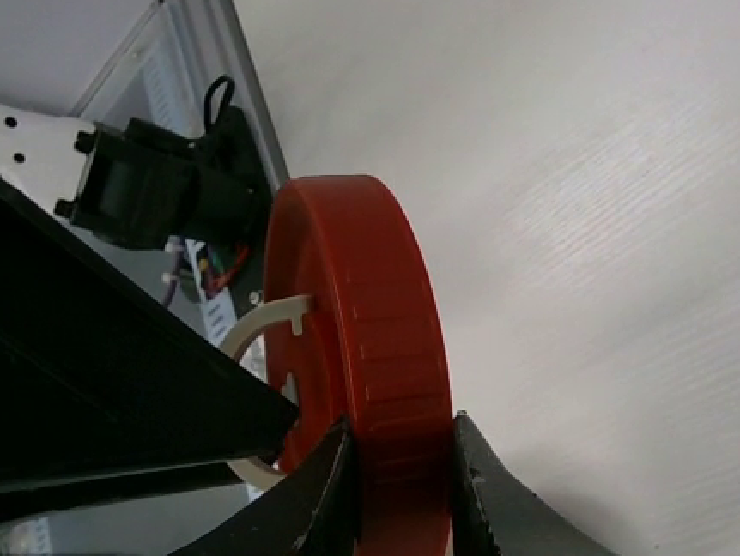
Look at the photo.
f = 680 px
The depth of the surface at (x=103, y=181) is 47.3 centimetres.
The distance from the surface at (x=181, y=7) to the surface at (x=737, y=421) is 64.3 centimetres.
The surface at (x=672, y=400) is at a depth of 33.3 centimetres.
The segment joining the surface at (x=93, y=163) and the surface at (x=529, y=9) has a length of 30.0 centimetres.
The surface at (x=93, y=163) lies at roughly 46.5 centimetres from the camera.
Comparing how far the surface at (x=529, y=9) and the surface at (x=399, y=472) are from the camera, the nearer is the surface at (x=399, y=472).
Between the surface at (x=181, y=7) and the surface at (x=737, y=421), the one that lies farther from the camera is the surface at (x=181, y=7).
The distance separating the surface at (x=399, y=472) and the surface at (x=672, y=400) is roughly 25.5 centimetres.
